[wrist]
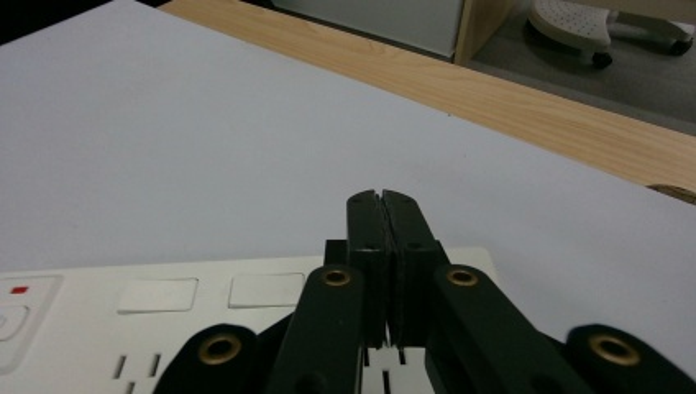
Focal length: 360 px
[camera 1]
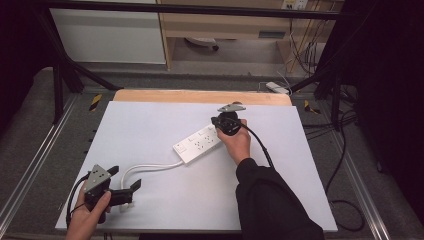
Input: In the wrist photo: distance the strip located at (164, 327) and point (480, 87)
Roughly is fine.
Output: That's roughly 284 mm.
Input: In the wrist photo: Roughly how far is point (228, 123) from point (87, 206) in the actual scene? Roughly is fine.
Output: That's roughly 99 mm.
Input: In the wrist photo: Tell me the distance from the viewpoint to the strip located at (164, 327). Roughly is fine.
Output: Roughly 133 mm.
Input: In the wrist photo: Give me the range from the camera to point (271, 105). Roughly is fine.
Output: It's 261 mm away.
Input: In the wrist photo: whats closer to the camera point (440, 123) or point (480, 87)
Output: Point (440, 123) is the nearer one.
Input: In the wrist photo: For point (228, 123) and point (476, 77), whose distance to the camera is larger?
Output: Point (476, 77), I'd say.
